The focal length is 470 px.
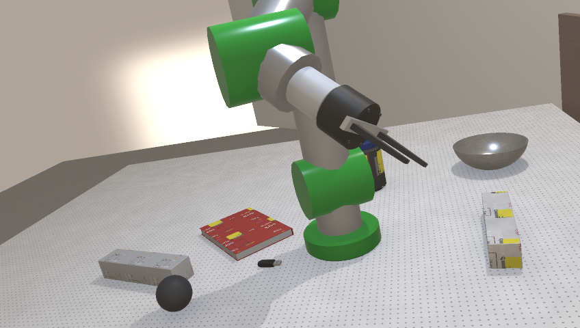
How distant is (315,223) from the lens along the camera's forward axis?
2.874 ft

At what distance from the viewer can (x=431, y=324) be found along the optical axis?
60.0 centimetres

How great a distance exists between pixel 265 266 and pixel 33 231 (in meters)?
0.81

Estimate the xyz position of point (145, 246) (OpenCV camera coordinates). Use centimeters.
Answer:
(-31.5, 17.9, 103.2)

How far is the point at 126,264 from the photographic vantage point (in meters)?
0.87

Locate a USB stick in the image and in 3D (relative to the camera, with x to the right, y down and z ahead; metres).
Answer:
(269,263), at (-0.036, 0.173, 0.824)

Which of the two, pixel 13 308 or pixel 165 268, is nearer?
pixel 165 268

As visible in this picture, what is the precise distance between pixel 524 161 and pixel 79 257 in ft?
3.28

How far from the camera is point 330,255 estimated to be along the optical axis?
0.80 meters

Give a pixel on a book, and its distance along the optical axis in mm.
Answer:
(245, 233), 950 mm

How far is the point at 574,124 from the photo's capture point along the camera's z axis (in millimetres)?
1207

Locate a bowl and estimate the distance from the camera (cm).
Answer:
[489, 147], 111.1 cm

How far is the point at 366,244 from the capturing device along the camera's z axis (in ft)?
2.61

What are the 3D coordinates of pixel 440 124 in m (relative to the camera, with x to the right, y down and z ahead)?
(0.465, -0.123, 1.463)

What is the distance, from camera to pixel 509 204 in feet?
2.55

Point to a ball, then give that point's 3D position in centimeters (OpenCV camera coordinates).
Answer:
(174, 293), at (-17.8, 19.9, 72.7)

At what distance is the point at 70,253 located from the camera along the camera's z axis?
1.08 meters

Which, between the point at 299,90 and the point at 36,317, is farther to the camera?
the point at 36,317

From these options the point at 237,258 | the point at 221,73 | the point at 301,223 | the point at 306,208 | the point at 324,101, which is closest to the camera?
the point at 324,101

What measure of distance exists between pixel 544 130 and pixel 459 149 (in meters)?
0.28

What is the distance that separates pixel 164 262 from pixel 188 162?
85.4 cm
